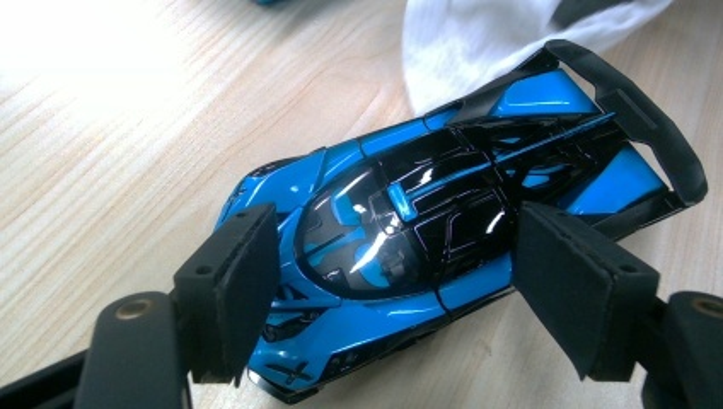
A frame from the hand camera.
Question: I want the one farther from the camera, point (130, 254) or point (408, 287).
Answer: point (130, 254)

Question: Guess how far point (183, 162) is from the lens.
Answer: 14.5 cm

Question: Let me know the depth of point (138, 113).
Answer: 15.6 cm

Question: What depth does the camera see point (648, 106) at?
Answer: 11.5 cm

